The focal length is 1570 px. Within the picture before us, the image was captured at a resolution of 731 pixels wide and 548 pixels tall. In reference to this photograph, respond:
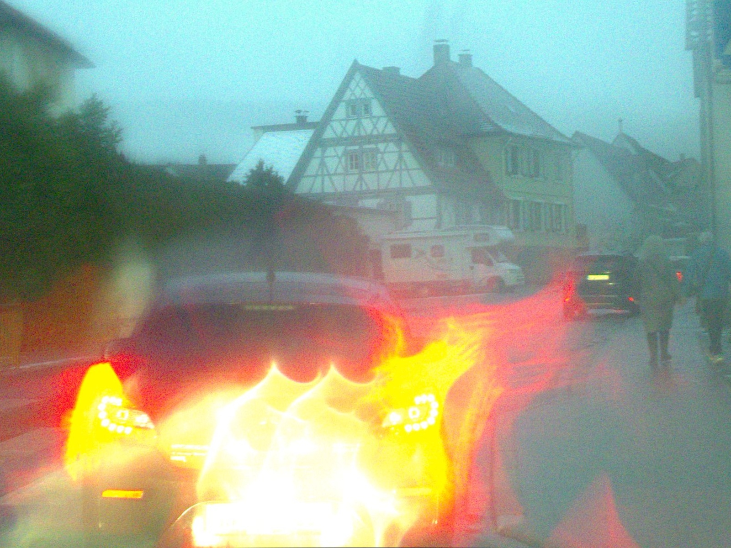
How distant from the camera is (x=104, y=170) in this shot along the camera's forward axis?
2706cm

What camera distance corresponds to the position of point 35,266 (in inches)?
1011

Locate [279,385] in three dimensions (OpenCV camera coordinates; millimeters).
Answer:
(-343, 442, 6237)

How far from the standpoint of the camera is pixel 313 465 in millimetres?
6248

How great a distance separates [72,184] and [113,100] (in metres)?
2.22

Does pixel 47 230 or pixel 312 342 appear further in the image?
pixel 47 230

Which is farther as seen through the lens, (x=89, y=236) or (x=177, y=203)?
(x=177, y=203)

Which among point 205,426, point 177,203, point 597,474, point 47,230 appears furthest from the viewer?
point 177,203

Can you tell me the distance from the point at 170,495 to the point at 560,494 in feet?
14.8

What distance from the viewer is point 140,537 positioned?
620 cm

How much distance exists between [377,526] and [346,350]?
712mm

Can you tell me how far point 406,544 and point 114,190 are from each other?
21.8 metres

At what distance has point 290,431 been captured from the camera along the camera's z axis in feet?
20.6

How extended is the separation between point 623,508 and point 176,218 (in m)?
22.0

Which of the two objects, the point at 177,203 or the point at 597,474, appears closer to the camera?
the point at 597,474

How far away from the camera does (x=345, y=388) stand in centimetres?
631

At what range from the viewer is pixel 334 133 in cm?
7469

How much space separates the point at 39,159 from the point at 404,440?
20.8 metres

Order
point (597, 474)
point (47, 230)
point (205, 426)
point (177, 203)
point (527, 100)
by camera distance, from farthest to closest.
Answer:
point (177, 203), point (47, 230), point (597, 474), point (527, 100), point (205, 426)

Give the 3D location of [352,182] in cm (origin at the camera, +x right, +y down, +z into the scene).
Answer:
(-62, -435, 7470)

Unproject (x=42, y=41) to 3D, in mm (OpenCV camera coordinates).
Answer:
(-11329, -8089, 54795)

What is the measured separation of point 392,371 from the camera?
20.9ft

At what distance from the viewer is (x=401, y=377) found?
6.37 meters
